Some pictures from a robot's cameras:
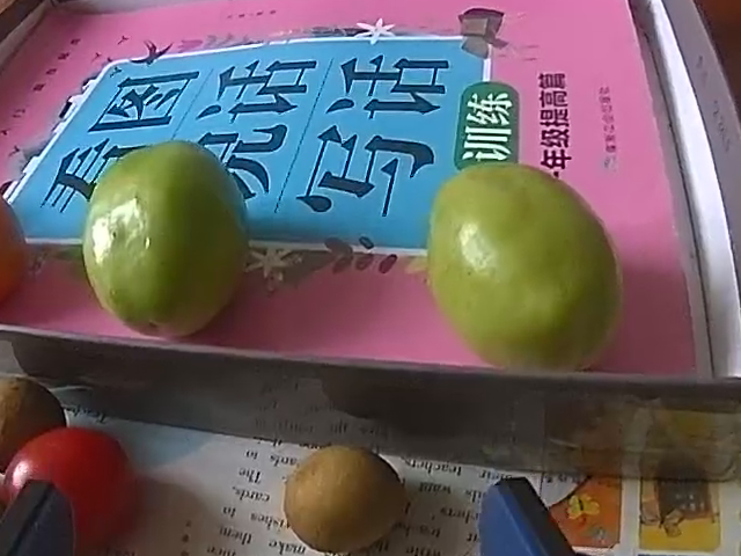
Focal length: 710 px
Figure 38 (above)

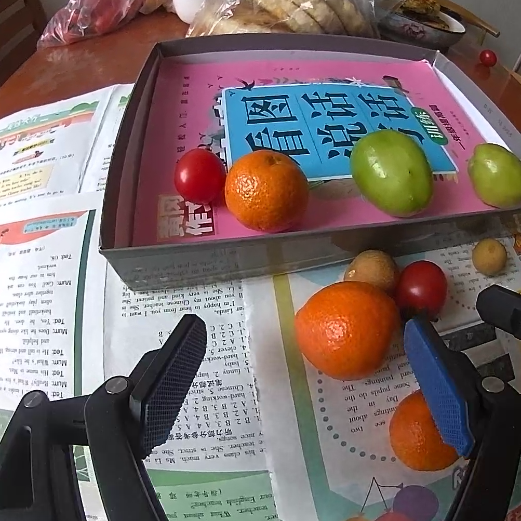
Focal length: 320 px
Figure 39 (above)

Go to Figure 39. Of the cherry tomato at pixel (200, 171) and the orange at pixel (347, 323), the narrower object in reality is the cherry tomato.
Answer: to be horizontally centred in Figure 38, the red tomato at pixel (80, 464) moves right.
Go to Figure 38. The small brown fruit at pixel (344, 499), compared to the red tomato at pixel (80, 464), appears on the right side in the image.
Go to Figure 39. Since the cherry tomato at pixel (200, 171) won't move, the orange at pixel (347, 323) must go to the left in the image to meet it.
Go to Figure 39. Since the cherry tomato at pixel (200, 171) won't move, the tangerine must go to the left in the image to meet it.
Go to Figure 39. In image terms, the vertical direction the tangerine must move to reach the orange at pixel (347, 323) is up.
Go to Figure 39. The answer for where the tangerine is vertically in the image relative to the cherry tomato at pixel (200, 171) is down.
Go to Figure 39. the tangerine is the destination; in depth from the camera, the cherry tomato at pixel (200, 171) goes closer
